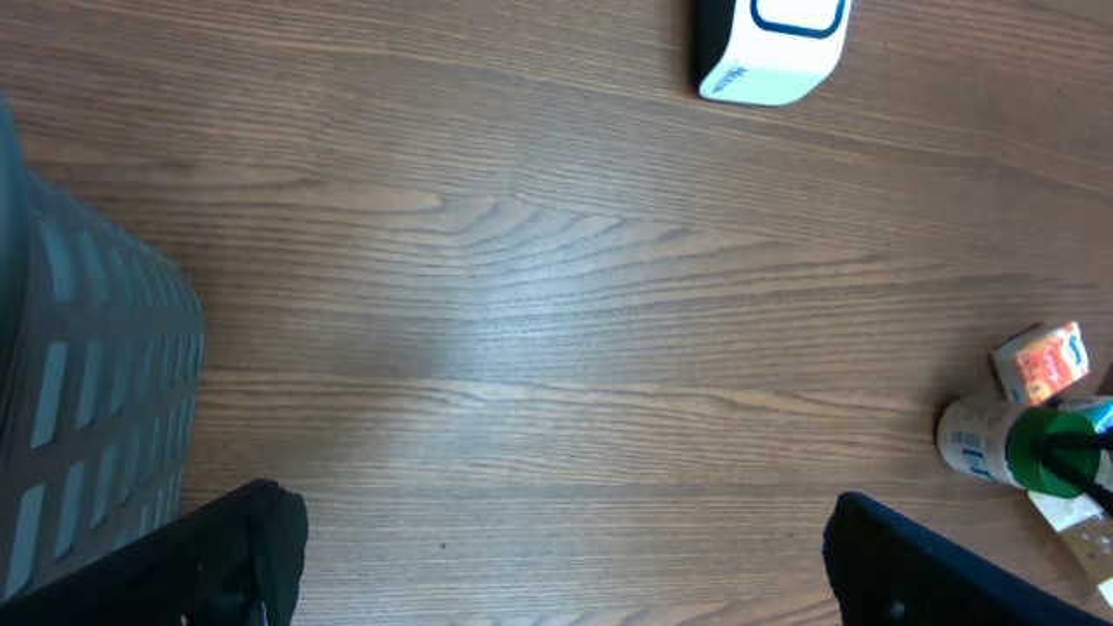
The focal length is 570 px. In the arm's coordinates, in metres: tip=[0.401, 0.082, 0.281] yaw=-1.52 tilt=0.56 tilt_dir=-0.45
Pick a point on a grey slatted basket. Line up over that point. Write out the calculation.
Grey slatted basket: at (101, 319)
Going straight down, the gripper lands at: (430, 376)
Gap right in the picture ≈ -0.113 m
Gap up in the picture ≈ 0.033 m
Picture right, in the arm's axes = (cos(yaw), sin(yaw)) = (cos(-1.52), sin(-1.52)) = (0.051, -0.999)
Picture up, in the arm's axes = (-sin(yaw), cos(yaw)) = (0.999, 0.051)
Move = gap right × picture right + gap up × picture up = -0.113 × (0.051, -0.999) + 0.033 × (0.999, 0.051) = (0.027, 0.115) m
Target = tip + move = (0.401, 0.082) + (0.027, 0.115) = (0.428, 0.197) m
Distance to move = √(0.027² + 0.115²) = 0.118 m
Lined up before the move (within 0.02 m)? 0.118 ≥ 0.02, so no
